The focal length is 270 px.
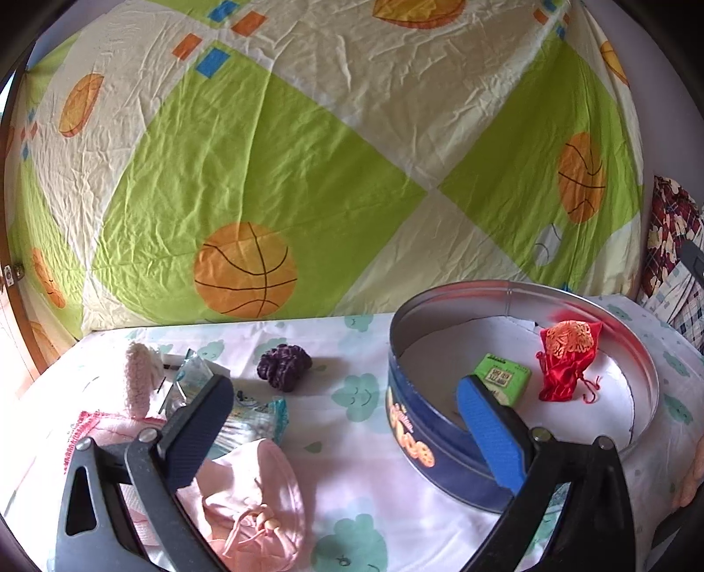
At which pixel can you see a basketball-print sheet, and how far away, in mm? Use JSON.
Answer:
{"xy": [308, 176], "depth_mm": 281}

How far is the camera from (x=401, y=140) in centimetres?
26.9

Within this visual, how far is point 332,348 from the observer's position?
32.6cm

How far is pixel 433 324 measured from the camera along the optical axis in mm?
311

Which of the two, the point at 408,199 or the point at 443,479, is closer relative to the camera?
the point at 443,479

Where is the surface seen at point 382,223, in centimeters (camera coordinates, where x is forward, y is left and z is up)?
(32.3, -4.8, 9.7)

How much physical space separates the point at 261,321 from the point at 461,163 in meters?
0.354

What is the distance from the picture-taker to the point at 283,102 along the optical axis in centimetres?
24.0

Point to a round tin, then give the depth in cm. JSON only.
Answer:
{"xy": [440, 445], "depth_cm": 13.1}

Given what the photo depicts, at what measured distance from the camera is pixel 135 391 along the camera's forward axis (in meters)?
0.170

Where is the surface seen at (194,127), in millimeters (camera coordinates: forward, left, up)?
(243, 185, 214)

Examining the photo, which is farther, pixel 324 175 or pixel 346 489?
pixel 324 175

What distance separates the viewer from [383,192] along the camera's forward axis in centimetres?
30.0

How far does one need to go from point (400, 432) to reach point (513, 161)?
377mm

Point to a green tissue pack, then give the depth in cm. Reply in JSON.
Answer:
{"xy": [506, 381], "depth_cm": 18.7}

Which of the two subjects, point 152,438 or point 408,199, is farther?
point 408,199

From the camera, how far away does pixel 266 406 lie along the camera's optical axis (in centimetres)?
19.6

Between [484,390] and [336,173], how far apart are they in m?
0.271

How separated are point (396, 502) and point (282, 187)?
32.0 cm

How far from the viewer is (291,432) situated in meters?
0.208

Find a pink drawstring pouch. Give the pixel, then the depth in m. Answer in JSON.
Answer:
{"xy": [255, 497], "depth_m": 0.141}
